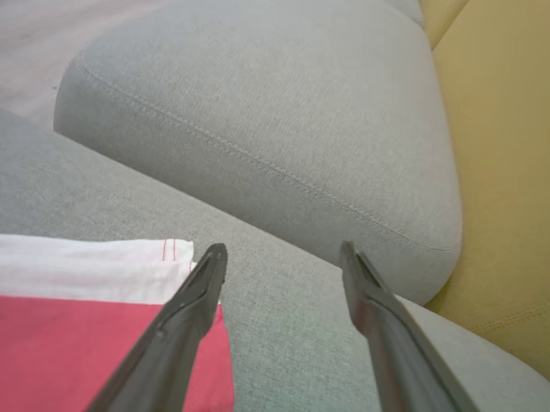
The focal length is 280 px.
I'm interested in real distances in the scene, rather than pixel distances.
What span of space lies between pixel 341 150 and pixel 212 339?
0.279 meters

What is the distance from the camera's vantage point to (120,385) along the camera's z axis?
57 millimetres

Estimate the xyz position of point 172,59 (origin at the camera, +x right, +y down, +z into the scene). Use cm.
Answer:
(-13.0, -18.5, 37.1)

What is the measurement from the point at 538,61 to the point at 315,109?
16.06 inches

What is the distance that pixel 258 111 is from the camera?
0.354 m

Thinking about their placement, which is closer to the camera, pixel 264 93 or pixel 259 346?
pixel 259 346

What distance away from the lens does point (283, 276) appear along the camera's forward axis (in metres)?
0.214

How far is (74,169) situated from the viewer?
0.715 ft

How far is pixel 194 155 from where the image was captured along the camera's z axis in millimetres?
317

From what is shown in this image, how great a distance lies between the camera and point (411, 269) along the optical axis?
1.112 feet

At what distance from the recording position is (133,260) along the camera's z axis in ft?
0.561

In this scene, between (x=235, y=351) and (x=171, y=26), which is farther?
(x=171, y=26)

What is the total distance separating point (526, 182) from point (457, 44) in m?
0.712

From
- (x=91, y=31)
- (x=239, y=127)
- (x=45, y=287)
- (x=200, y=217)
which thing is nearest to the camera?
(x=45, y=287)

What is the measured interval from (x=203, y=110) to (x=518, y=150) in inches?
17.49

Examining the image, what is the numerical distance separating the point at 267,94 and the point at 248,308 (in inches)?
11.43

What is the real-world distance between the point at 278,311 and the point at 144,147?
0.239 meters

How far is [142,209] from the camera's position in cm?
21.5

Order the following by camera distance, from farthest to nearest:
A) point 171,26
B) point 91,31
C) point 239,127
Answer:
1. point 91,31
2. point 171,26
3. point 239,127

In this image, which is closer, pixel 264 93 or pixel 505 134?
pixel 264 93

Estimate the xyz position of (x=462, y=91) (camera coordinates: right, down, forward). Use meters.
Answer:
(0.442, -0.272, 0.671)

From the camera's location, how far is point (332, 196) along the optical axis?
323 mm

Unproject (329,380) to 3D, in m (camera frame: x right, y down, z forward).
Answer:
(0.034, 0.108, 0.166)
